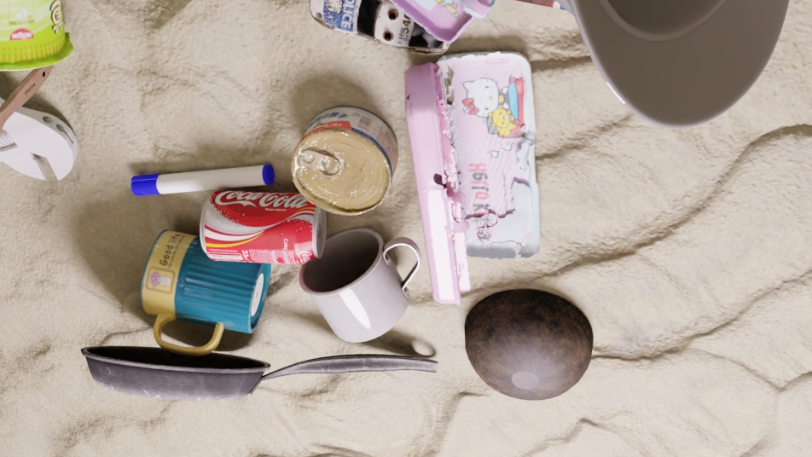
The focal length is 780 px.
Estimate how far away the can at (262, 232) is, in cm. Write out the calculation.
Endpoints: (200, 224), (326, 230)
True span ≈ 11.4 cm
Span in pixels = sqrt((326 - 200)^2 + (230 - 224)^2) = 126 px
Distance from the camera = focal length * true span / span in pixels = 780 * 11.4 / 126 = 70.6 cm
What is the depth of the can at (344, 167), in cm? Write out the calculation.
Endpoints: (344, 106), (344, 215)
True span ≈ 9.2 cm
Span in pixels = 215 - 106 = 109 px
Distance from the camera = focal length * true span / span in pixels = 780 * 9.2 / 109 = 65.8 cm
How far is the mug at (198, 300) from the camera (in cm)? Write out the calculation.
Endpoints: (142, 277), (259, 319)
True span ≈ 12.0 cm
Span in pixels = sqrt((259 - 142)^2 + (319 - 277)^2) = 124 px
Distance from the camera = focal length * true span / span in pixels = 780 * 12.0 / 124 = 75.5 cm
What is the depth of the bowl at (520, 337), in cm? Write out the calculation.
Endpoints: (465, 344), (593, 344)
True span ≈ 12.0 cm
Span in pixels = 593 - 465 = 128 px
Distance from the camera = focal length * true span / span in pixels = 780 * 12.0 / 128 = 73.1 cm
